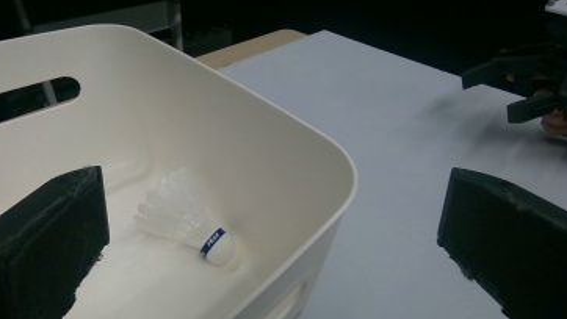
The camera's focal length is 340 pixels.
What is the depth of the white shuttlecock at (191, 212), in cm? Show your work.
Real size ≈ 7.0 cm
Edges: (149, 192), (226, 229)
Apparent size = √((226 − 149)² + (229 − 192)²) = 85 px
Distance from the camera = focal length × real size ÷ apparent size = 340 × 7.0 ÷ 85 = 28.0 cm
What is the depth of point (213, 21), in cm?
232.8
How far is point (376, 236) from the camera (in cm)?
30.9
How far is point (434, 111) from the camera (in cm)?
48.8
